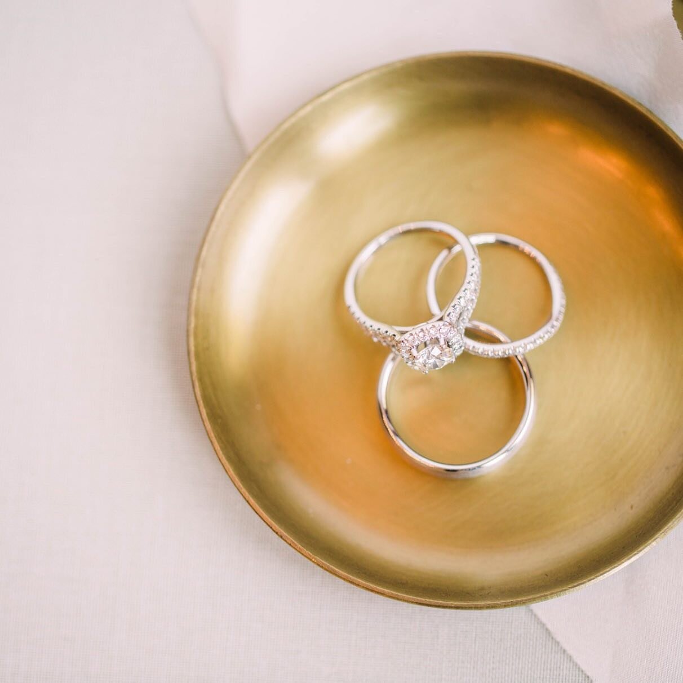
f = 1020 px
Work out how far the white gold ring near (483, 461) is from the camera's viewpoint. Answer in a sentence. Relative to the camera, the white gold ring near (483, 461) sits at a depth of 13.7 centimetres.
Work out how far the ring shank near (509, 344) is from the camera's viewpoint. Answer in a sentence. Relative to the camera, the ring shank near (509, 344) sits at a depth of 13.8 centimetres.
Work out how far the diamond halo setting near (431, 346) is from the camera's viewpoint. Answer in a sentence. Relative to the camera, the diamond halo setting near (431, 346) sits at a depth of 13.6 centimetres.
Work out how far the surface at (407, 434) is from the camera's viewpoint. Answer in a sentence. Relative to the camera, the surface at (407, 434) sits at a depth of 14.1 centimetres.
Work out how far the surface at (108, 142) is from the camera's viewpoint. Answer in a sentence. Relative to the camera, the surface at (108, 142) sits at a depth of 16.5 centimetres.
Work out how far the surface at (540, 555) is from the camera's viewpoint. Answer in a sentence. Relative to the camera, the surface at (540, 555) sits at a depth of 13.4 centimetres.
